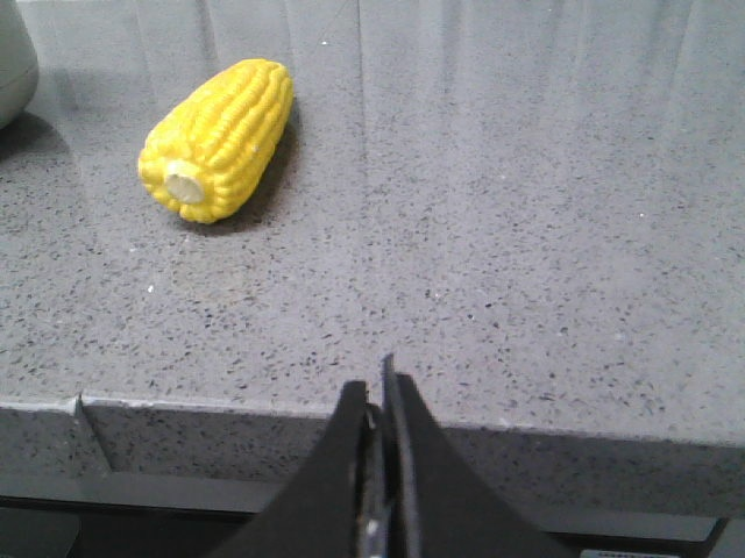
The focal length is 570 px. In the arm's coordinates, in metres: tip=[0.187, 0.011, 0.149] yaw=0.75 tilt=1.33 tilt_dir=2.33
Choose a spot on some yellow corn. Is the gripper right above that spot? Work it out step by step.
Yellow corn: pixel (205, 156)
Going straight down, the gripper lands at: (394, 551)
Gap right in the picture ≈ -0.075 m
Gap up in the picture ≈ 0.152 m
Picture right, in the arm's axes = (cos(yaw), sin(yaw)) = (cos(0.75), sin(0.75)) = (0.732, 0.682)
Picture up, in the arm's axes = (-sin(yaw), cos(yaw)) = (-0.682, 0.732)
Move = gap right · picture right + gap up · picture up = -0.075 · (0.732, 0.682) + 0.152 · (-0.682, 0.732) = (-0.159, 0.060) m
New position = tip + move = (0.187, 0.011) + (-0.159, 0.060) = (0.028, 0.071) m
Distance to move = √((-0.159)² + 0.060²) = 0.170 m
Lined up (within 0.02 m)? 0.170 ≥ 0.02, so no
